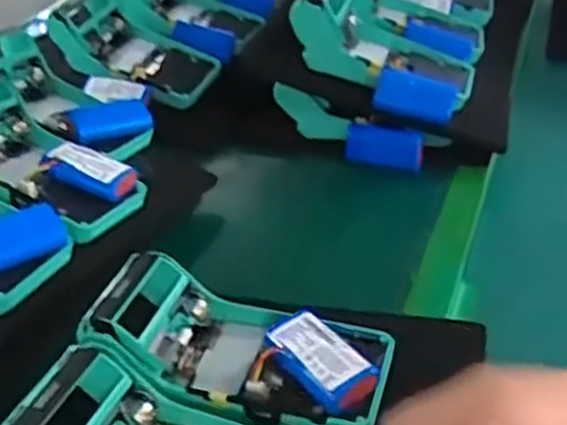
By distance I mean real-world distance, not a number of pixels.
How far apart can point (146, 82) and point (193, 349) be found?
361 mm

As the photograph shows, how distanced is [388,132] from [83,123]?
258 mm

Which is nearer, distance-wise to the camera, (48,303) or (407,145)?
(48,303)

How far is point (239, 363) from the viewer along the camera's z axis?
436mm

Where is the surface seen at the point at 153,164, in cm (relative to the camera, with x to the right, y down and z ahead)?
(-10.8, -4.0, 60.6)

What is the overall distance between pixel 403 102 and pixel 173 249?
0.771 ft

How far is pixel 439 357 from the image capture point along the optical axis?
0.441 m

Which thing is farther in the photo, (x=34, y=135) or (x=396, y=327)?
(x=34, y=135)

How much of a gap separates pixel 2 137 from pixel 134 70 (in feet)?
0.654

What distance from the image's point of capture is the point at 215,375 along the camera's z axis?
0.433 meters

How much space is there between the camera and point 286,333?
41.5cm

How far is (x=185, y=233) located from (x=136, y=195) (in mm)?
95

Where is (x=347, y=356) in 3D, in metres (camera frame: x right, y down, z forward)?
(0.035, 0.079, 0.397)

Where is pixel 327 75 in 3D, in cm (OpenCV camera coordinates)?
(4.0, -12.5, 64.9)

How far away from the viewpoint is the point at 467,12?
0.778 meters

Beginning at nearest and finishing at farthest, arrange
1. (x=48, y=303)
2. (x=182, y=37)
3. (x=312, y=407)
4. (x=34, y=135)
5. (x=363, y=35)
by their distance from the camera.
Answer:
(x=312, y=407) < (x=48, y=303) < (x=34, y=135) < (x=363, y=35) < (x=182, y=37)

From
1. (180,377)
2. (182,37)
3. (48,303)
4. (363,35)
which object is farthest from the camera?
(182,37)

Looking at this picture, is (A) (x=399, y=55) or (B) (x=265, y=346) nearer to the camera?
(B) (x=265, y=346)

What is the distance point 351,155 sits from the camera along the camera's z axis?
0.651 meters

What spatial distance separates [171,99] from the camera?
72.5 centimetres

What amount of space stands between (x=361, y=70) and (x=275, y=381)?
31.2cm

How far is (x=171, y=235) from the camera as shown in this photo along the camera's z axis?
628 mm

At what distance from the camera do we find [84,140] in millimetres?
581
